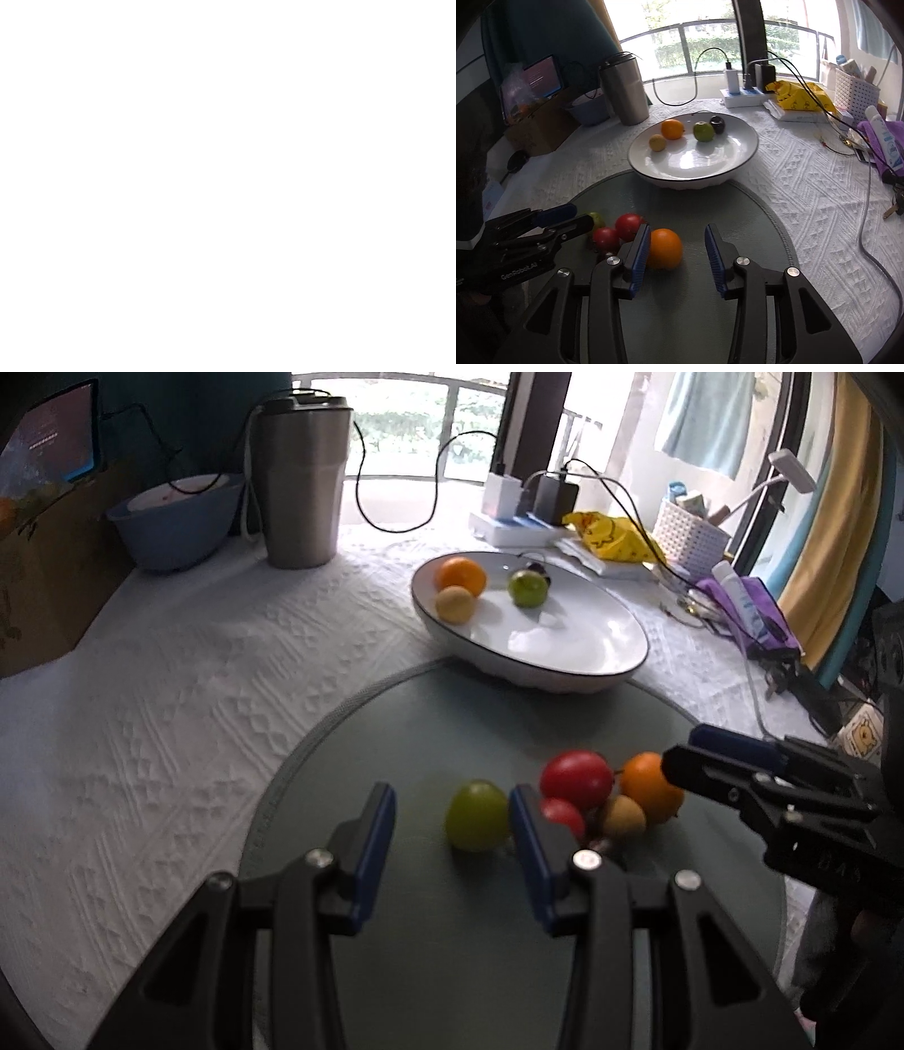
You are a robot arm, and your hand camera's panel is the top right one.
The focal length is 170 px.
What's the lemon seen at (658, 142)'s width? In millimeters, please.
26 mm
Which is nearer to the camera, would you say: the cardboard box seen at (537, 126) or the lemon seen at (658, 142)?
The lemon
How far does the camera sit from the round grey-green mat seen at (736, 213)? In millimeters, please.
165 mm
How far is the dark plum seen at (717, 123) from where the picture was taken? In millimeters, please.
247 mm
